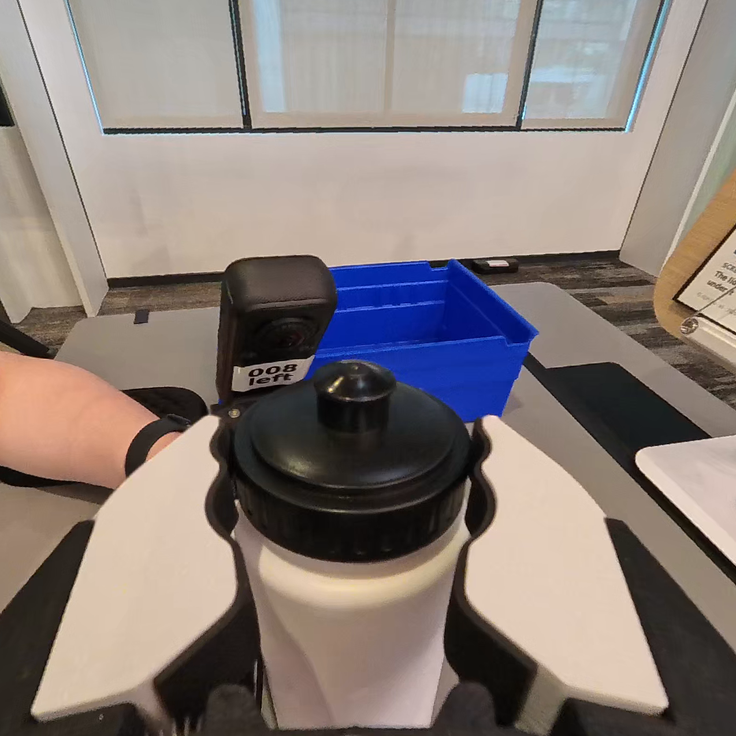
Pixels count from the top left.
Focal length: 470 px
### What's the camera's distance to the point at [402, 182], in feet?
It's about 9.6 feet away.

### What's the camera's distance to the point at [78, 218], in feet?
It's about 8.2 feet away.

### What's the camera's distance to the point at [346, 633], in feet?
It's about 0.4 feet away.

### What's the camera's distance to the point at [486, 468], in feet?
It's about 0.3 feet away.

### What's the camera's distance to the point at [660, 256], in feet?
It's about 10.3 feet away.

